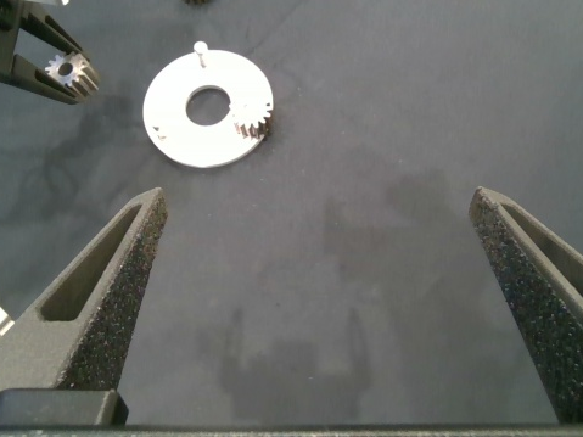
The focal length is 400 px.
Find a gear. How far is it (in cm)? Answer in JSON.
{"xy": [69, 69], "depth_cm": 37.0}
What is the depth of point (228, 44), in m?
0.45
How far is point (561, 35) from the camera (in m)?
0.43
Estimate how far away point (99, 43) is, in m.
0.46
